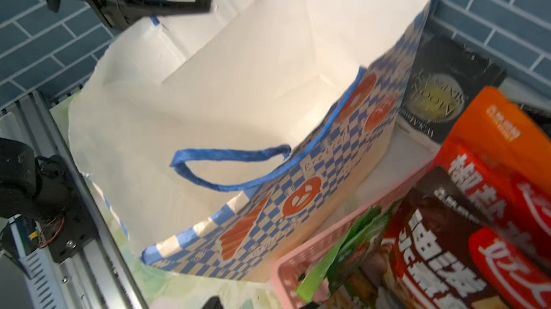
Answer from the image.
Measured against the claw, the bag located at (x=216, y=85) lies left.
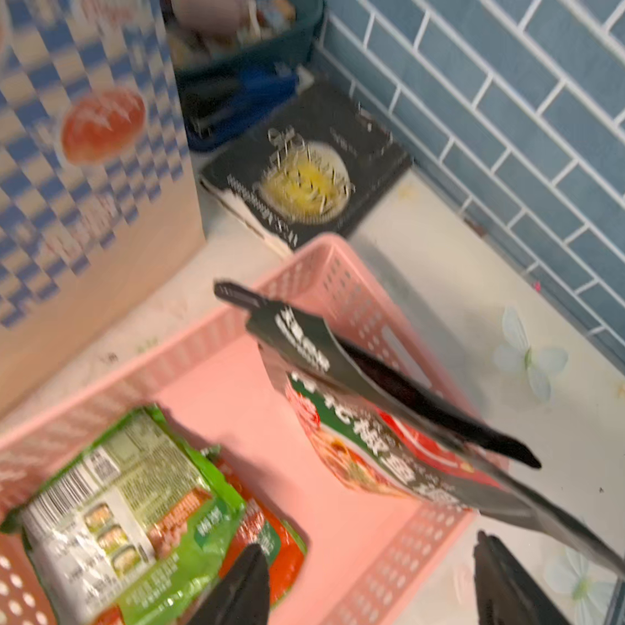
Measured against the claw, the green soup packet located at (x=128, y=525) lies left.
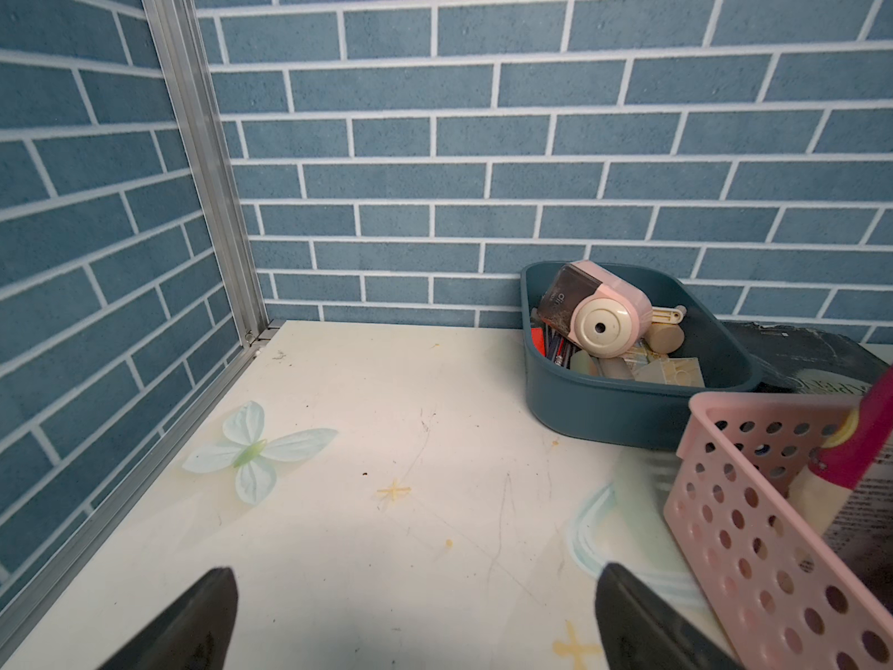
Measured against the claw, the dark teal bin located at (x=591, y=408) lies right.
